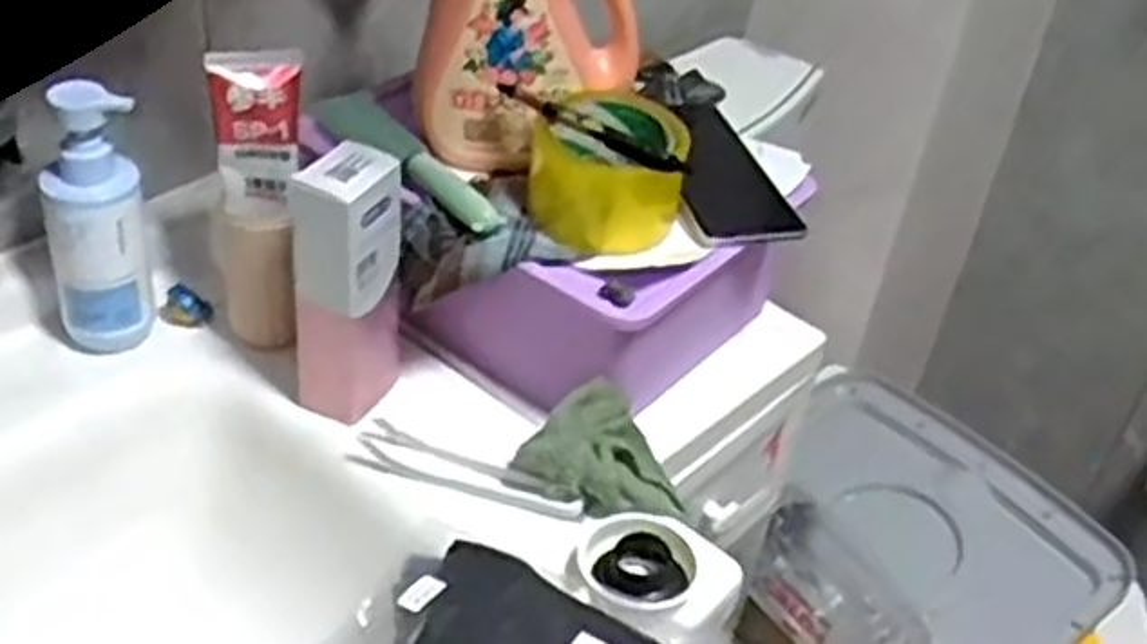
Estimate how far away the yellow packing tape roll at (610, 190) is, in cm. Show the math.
Edge pixels: (608, 90), (608, 255)
Real size ≈ 10.7 cm
Apparent size = 255 - 90 = 165 px
Focal length ≈ 1190 px
Distance = focal length · real size / apparent size = 1190 · 10.7 / 165 = 77.2 cm
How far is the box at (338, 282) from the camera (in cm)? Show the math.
Edge pixels: (343, 140), (343, 422)
Real size ≈ 17.5 cm
Apparent size = 422 - 140 = 282 px
Distance = focal length · real size / apparent size = 1190 · 17.5 / 282 = 73.8 cm
